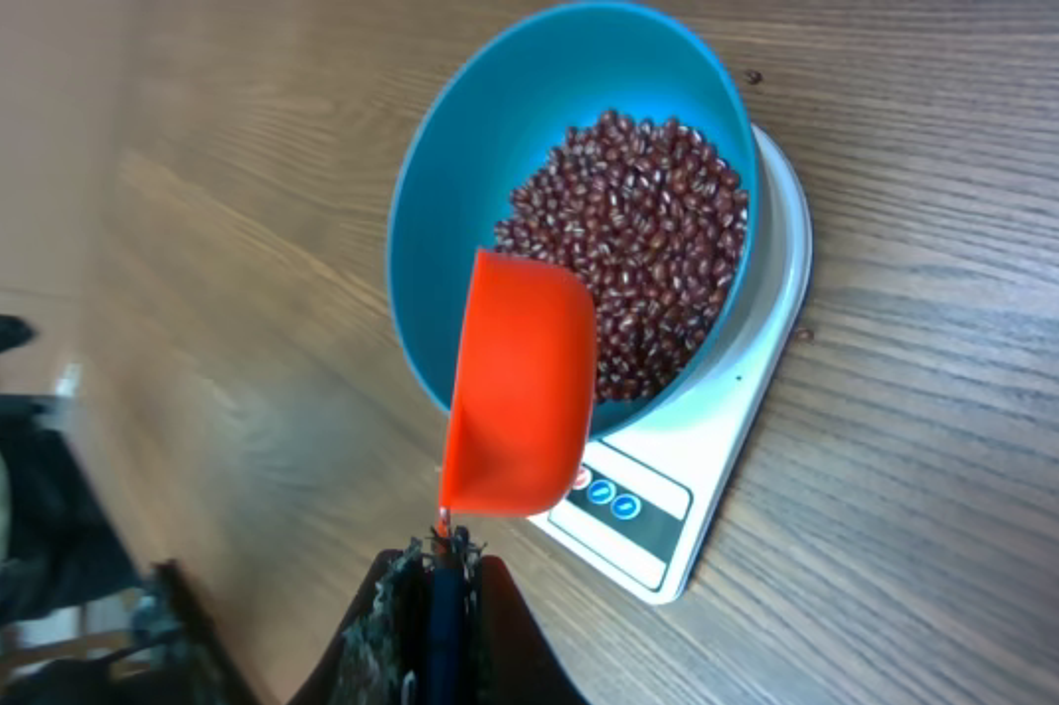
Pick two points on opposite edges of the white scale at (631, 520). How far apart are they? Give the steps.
Physical size ≈ 18.7 cm
Edge pixels: (599, 569), (807, 206)
Apparent size = √((807 - 599)² + (569 - 206)²) = 418 px
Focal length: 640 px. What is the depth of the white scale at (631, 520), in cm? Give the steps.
Depth = focal length · physical size / apparent size = 640 · 18.7 / 418 = 28.6 cm
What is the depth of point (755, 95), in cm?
28.9
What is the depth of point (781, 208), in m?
0.249
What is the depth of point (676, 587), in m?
0.285
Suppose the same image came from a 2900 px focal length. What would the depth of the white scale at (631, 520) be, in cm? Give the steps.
Depth = focal length · physical size / apparent size = 2900 · 18.7 / 418 = 129.7 cm
